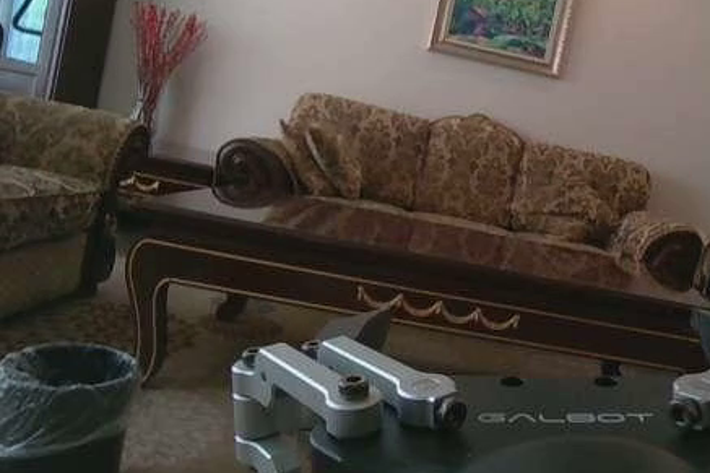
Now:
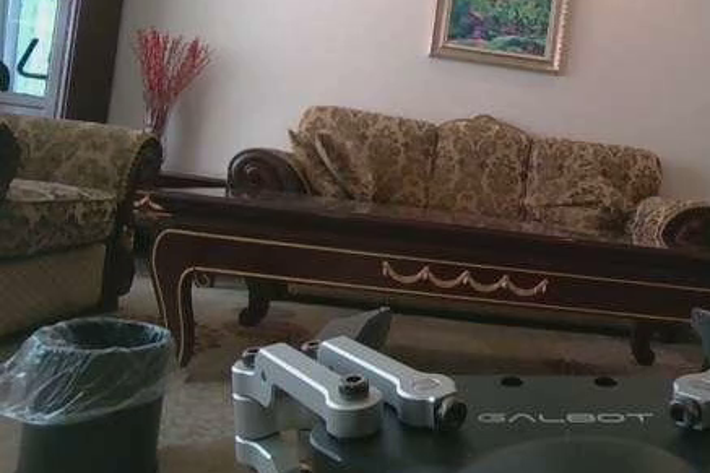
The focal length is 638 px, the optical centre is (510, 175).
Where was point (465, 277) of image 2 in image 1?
[438, 307]
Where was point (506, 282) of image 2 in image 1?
[478, 314]
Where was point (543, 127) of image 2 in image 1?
[536, 131]
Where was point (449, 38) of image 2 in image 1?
[449, 32]
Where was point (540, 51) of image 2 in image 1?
[540, 53]
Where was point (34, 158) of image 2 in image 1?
[20, 142]
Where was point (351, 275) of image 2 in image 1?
[326, 297]
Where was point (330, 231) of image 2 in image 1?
[308, 253]
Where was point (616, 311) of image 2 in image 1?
[585, 351]
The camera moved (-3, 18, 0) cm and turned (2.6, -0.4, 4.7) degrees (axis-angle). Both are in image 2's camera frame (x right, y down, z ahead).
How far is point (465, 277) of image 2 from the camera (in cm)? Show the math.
Same point in image 1: (438, 307)
Lens distortion: small
With the camera's turn undone = (438, 307) rotated by (-2.6, 0.4, -4.7) degrees = (454, 343)
Shift in y = 343 - 277 = 66 px
Pixels from centre = 343 - 175 = 168 px
Depth = (focal length * move down - pixels from centre * move ahead) / shift = (638 * 18 - 168 * 0) / 66 = (11484 - 0) / 66 = 11484 / 66 = 174.0 cm
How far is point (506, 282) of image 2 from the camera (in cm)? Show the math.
Same point in image 1: (478, 314)
Lens distortion: small
With the camera's turn undone = (478, 314) rotated by (-2.6, 0.4, -4.7) degrees = (495, 347)
Shift in y = 347 - 282 = 65 px
Pixels from centre = 347 - 175 = 172 px
Depth = (focal length * move down - pixels from centre * move ahead) / shift = (638 * 18 - 172 * 0) / 65 = (11484 - 0) / 65 = 11484 / 65 = 176.7 cm
